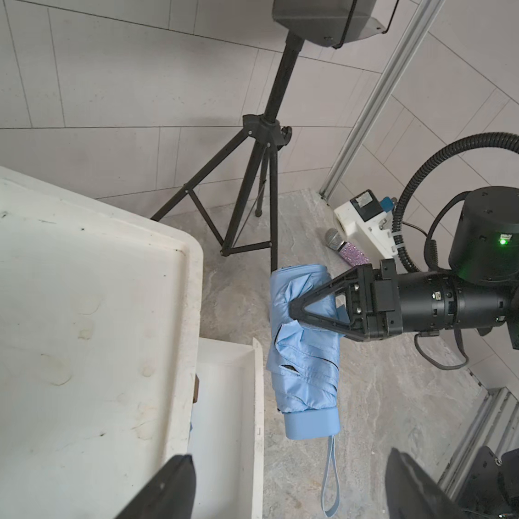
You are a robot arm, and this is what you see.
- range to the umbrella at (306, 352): 31.2 centimetres
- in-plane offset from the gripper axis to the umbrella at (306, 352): Right by 1.4 centimetres, down by 10.7 centimetres
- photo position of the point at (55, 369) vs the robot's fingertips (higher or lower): Higher
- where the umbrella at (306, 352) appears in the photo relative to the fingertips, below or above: Above
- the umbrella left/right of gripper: Right
